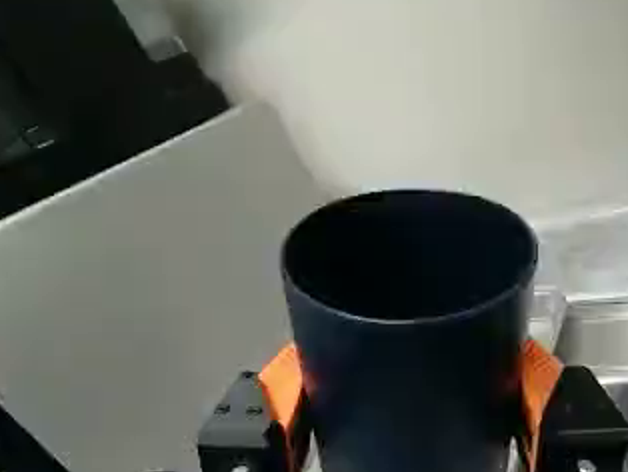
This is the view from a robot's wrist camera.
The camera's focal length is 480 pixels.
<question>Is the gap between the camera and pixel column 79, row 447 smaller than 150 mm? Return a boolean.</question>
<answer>False</answer>
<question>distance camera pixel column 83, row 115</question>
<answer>432 mm.</answer>
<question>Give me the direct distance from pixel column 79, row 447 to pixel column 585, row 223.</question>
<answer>461 mm.</answer>
